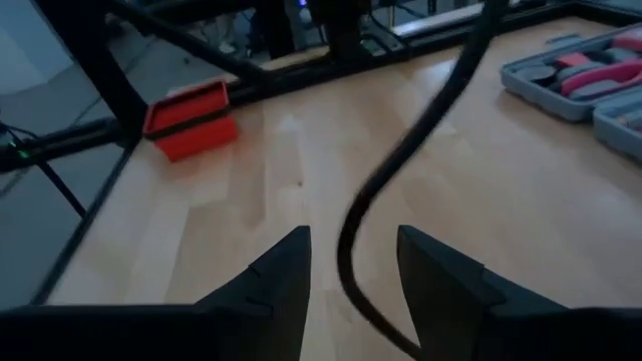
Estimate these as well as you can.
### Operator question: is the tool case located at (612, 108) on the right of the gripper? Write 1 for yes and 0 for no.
1

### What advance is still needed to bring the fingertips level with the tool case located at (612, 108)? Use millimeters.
195 mm

